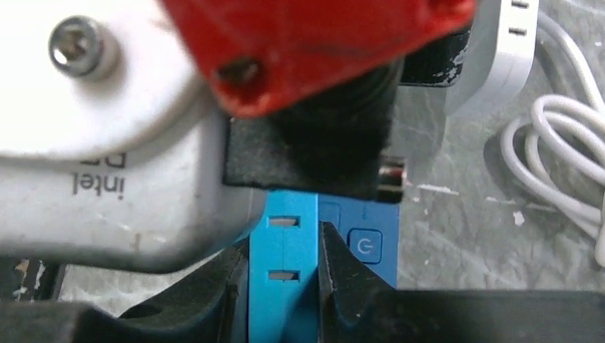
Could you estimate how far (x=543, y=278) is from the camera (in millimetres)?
245

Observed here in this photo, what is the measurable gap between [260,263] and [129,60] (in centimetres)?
7.7

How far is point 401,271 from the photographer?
9.74 inches

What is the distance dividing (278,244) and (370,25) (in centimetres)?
8.0

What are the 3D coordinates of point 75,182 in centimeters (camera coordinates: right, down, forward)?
(-2.2, 0.1, 4.3)

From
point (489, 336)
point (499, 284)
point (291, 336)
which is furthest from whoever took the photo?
point (499, 284)

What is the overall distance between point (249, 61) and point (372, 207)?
0.462 feet

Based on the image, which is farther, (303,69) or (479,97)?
(479,97)

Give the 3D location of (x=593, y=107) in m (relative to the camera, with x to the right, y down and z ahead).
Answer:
(0.169, -0.037, 0.248)

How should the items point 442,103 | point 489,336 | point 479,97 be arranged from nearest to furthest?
point 489,336 → point 479,97 → point 442,103

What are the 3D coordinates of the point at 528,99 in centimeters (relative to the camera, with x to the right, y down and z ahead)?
(14.0, -4.4, 26.6)

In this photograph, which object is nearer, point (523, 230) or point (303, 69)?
point (303, 69)

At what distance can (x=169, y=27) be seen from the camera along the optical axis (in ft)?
0.12

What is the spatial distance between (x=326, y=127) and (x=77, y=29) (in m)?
0.02

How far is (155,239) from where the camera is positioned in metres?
0.04

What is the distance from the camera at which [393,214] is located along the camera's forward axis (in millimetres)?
171

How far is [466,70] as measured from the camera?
0.21 metres

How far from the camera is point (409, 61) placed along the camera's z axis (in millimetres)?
89

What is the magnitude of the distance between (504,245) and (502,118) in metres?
0.08

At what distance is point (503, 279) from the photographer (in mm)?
245

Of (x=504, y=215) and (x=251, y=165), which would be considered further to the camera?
(x=504, y=215)

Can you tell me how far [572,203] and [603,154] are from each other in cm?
3.3

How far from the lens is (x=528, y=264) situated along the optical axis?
246 millimetres
